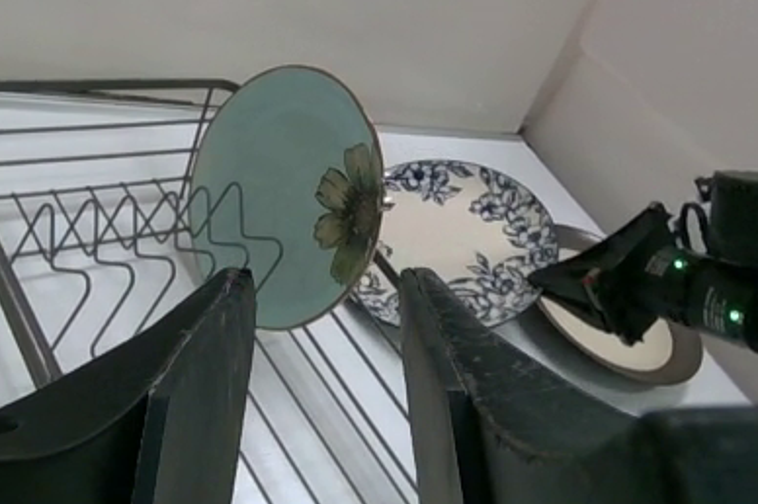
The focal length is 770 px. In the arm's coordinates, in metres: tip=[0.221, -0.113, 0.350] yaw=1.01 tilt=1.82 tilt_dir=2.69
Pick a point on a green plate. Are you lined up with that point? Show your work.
Green plate: at (290, 196)
Spot straight below the gripper: below the image
Error right in the image ~ 0.051 m
Error up in the image ~ 0.357 m
Image right, in the arm's axes = (cos(yaw), sin(yaw)) = (cos(1.01), sin(1.01)) = (0.532, 0.847)
Image up, in the arm's axes = (-sin(yaw), cos(yaw)) = (-0.847, 0.532)
Move = error right * image right + error up * image up = 0.051 * (0.532, 0.847) + 0.357 * (-0.847, 0.532) = (-0.275, 0.233) m
New position = tip + move = (0.221, -0.113) + (-0.275, 0.233) = (-0.054, 0.120) m
Length of the move = sqrt((-0.275)**2 + 0.233**2) = 0.360 m
Lined up (within 0.02 m)? 0.360 >= 0.02, so no
